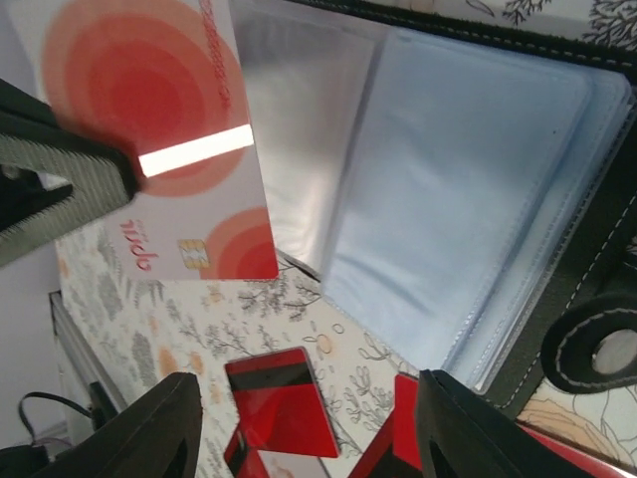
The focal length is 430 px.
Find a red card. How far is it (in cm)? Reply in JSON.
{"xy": [286, 427], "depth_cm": 22.9}
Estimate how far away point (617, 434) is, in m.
0.111
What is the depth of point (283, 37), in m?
0.168
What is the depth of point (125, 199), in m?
0.120
